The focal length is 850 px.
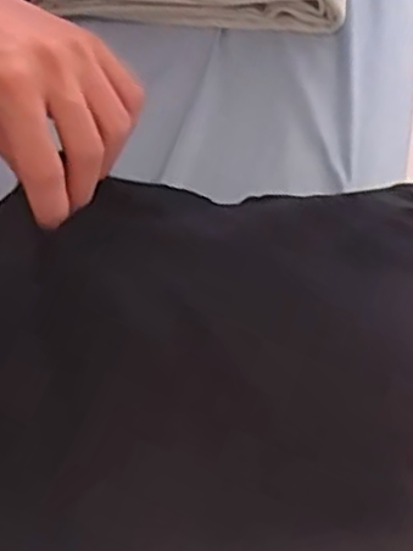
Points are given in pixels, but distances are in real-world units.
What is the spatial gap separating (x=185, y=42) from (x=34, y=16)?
0.21m

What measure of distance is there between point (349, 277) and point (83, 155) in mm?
152

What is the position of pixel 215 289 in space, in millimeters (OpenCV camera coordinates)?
(5, 7, 441)

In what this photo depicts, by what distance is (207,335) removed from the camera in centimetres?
43.0

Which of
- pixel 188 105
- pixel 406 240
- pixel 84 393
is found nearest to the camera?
pixel 84 393

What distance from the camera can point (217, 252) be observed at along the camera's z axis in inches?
17.82

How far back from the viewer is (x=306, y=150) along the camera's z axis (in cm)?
60.2

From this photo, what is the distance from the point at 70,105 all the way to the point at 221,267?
114mm

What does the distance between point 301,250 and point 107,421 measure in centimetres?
13.3

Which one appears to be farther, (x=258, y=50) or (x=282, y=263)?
(x=258, y=50)

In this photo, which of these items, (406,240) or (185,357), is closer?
(185,357)

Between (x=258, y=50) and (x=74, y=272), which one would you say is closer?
(x=74, y=272)

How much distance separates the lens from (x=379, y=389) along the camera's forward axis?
0.43 meters

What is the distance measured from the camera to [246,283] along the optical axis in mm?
444

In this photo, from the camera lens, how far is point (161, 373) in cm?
42.0

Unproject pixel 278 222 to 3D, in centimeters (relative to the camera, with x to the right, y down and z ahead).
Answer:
(4.0, -3.0, 47.0)

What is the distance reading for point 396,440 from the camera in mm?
418

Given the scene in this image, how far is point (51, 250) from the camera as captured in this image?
1.431 feet

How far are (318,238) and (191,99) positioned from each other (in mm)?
216

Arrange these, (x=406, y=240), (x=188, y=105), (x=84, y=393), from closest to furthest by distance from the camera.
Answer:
(x=84, y=393) → (x=406, y=240) → (x=188, y=105)

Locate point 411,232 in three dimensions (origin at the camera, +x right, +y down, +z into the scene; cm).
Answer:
(11.4, -2.4, 47.2)

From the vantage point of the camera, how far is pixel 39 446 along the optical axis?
1.322 ft

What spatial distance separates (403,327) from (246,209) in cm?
11.0
